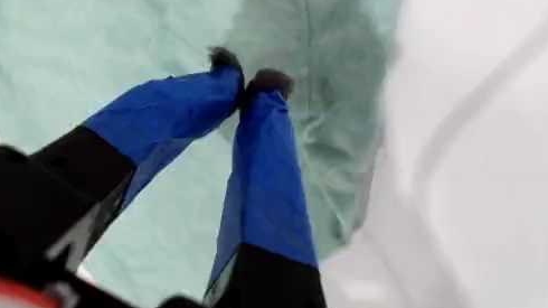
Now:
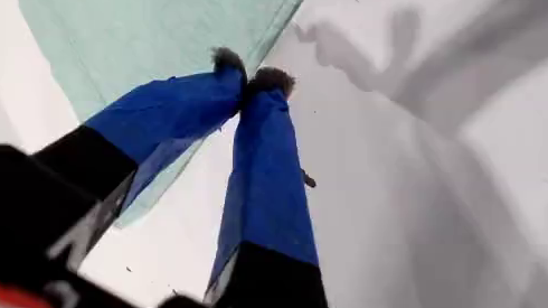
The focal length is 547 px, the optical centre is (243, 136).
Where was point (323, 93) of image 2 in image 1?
[332, 267]
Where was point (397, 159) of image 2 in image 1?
out of view
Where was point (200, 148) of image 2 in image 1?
hidden
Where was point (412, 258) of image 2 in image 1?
out of view
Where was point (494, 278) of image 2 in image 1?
out of view
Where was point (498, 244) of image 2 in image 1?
out of view
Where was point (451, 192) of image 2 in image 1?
out of view
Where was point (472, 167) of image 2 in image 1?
out of view
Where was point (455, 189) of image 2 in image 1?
out of view
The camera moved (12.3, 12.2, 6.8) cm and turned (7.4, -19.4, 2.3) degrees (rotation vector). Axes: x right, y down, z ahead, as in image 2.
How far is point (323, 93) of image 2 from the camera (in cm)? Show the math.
In image 1: (332, 267)
Lens distortion: small
With the camera's turn undone = (332, 267) rotated by (-7.4, 19.4, -2.3) degrees = (559, 359)
Disparity in y = 359 − 93 = 266 px
Pixels from centre = 359 − 136 = 223 px
Depth = (focal length × move down − pixels from centre × move ahead) / disparity = (547 × 12.2 − 223 × 6.8) / 266 = (6673.4 − 1516.4) / 266 = 5157 / 266 = 19.4 cm
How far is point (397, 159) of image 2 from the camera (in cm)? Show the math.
In image 1: out of view, so can't triangulate
Estimated depth ≈ 17.6 cm
